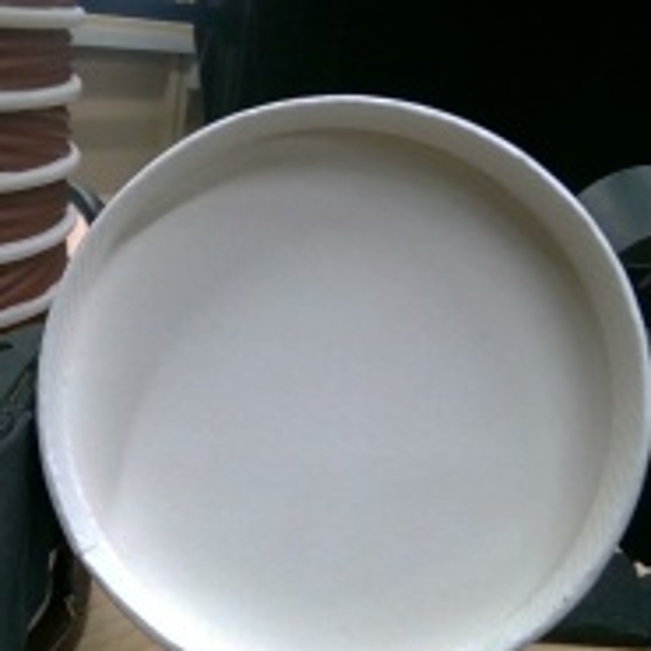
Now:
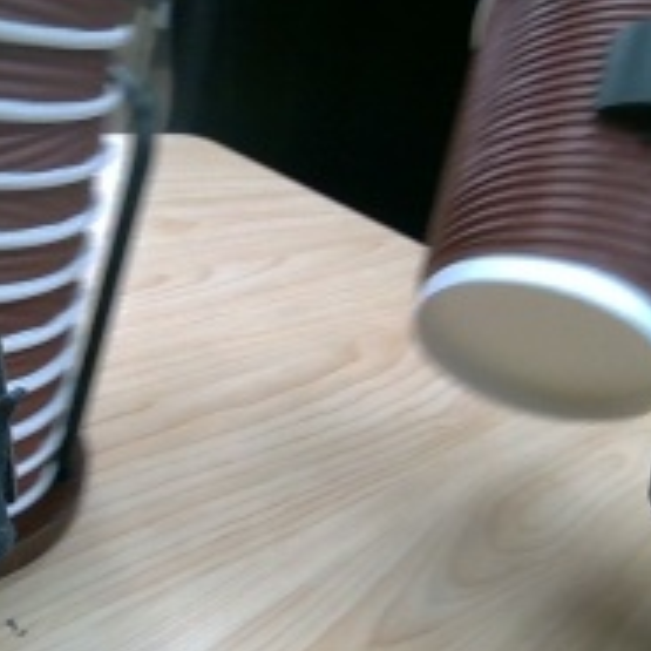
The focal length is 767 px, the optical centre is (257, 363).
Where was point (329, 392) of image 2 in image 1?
hidden
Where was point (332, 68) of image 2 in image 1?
hidden
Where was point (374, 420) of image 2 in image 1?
hidden
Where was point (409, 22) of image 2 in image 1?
[435, 59]
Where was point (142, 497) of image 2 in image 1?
hidden
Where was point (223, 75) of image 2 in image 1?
hidden
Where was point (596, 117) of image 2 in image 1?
moved
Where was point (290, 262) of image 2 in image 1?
hidden
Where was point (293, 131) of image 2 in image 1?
hidden
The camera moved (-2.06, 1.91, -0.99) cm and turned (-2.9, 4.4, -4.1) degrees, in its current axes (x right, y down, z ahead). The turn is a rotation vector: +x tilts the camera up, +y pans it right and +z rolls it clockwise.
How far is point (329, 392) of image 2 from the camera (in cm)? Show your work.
In image 1: hidden, so can't triangulate
Depth by eye ~ 34.9 cm
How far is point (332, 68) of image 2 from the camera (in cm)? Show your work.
In image 1: hidden, so can't triangulate
Depth by eye ~ 151.1 cm
